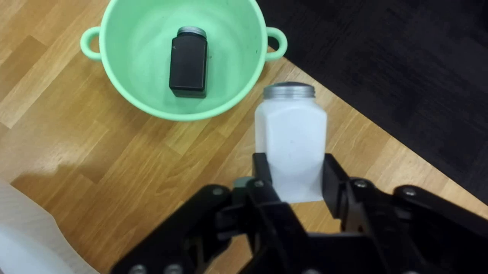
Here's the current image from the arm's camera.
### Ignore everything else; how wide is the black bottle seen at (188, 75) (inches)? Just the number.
1.4

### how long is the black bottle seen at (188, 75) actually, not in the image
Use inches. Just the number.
2.8

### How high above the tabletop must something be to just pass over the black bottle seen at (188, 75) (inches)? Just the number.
1.6

